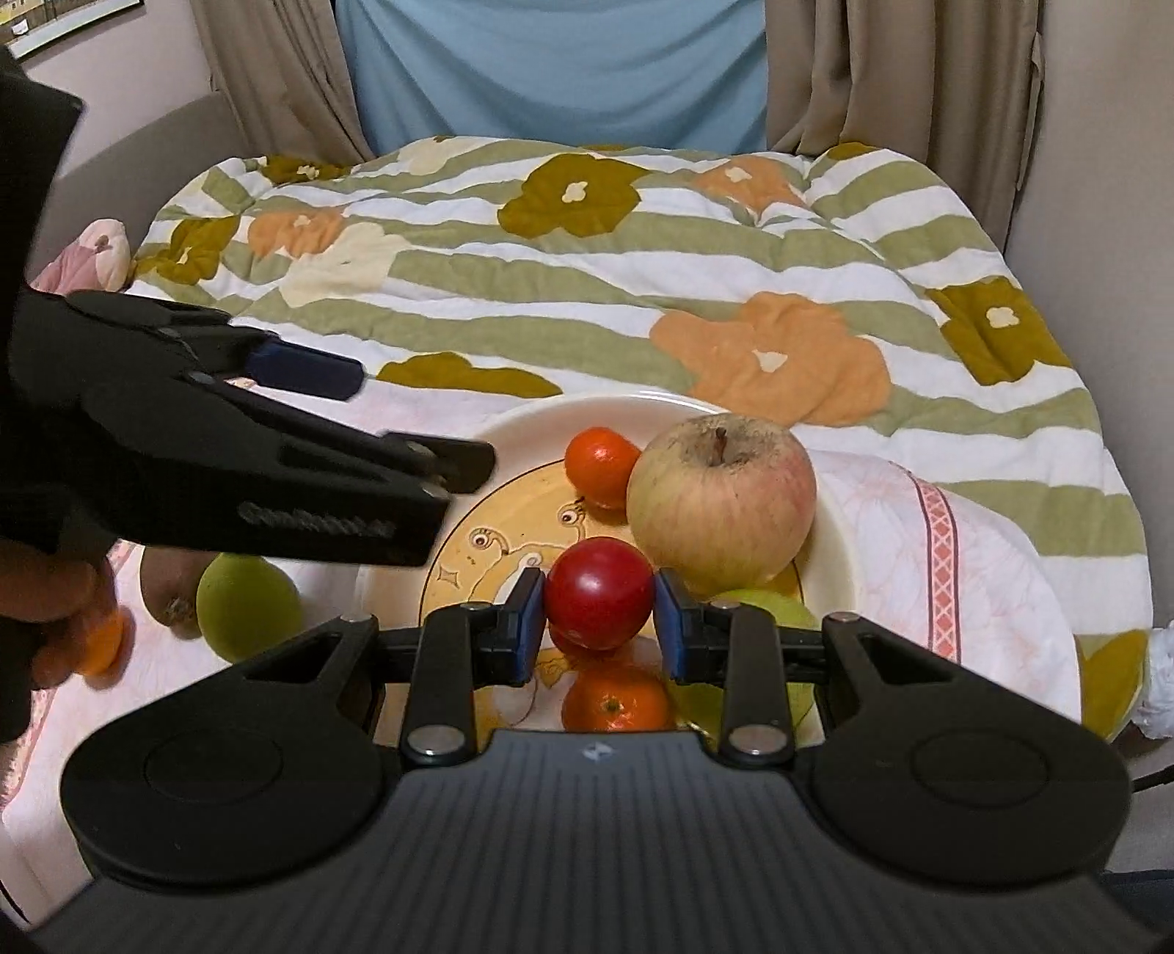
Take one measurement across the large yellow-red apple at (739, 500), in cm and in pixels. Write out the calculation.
Actual size ≈ 7.1 cm
Opposite edges: (627, 522), (817, 485)
Apparent size = √((817 − 627)² + (522 − 485)²) = 194 px
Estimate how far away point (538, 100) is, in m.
1.21
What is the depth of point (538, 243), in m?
0.78
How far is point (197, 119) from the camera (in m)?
1.00
